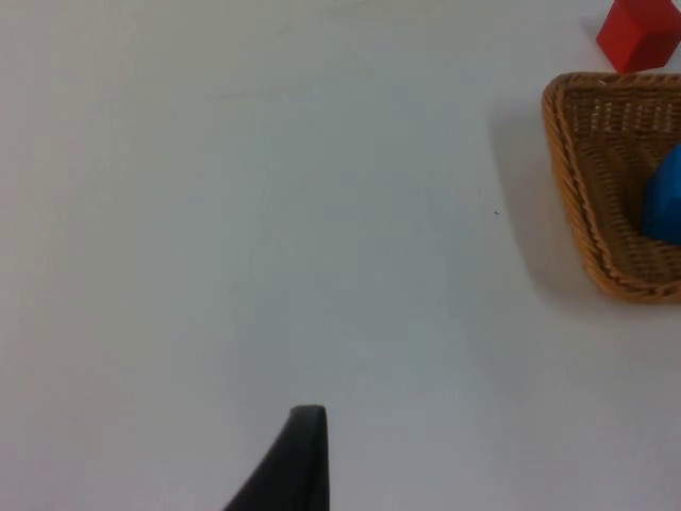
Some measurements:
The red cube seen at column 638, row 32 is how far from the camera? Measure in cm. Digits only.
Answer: 56.2
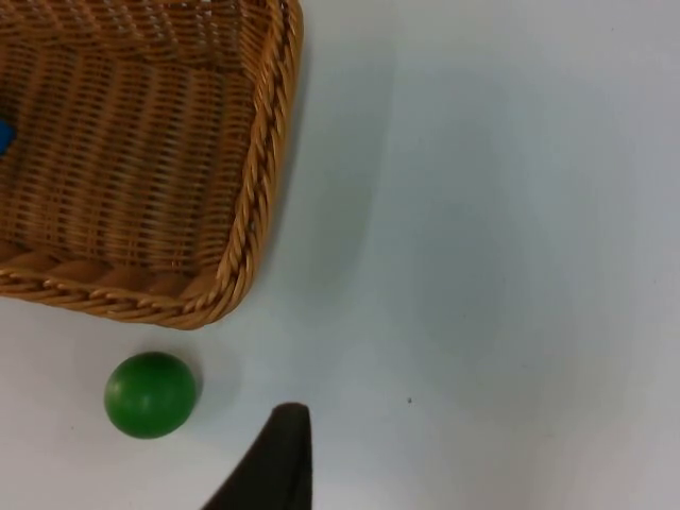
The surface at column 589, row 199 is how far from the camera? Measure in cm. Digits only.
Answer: 36.8
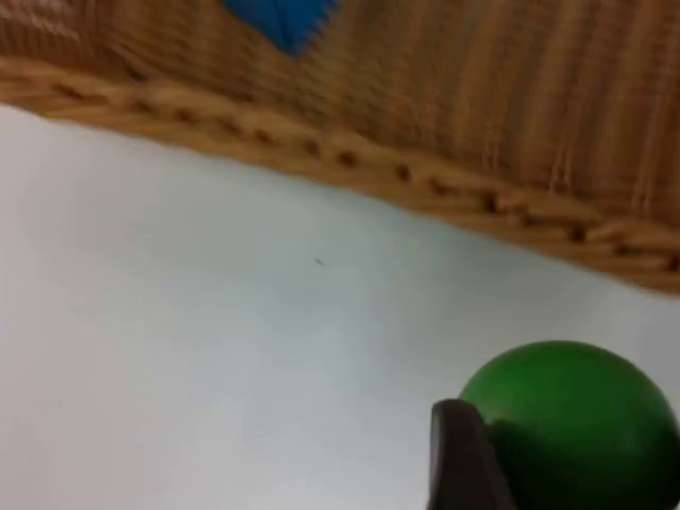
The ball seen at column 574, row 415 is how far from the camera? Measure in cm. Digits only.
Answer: 11.3
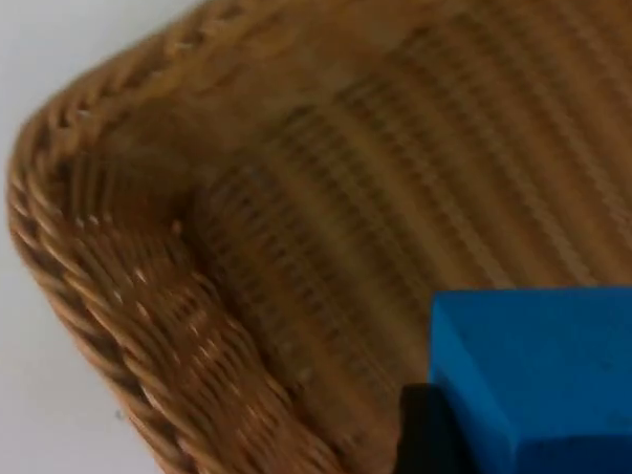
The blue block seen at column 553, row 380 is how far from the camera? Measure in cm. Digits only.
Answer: 8.4
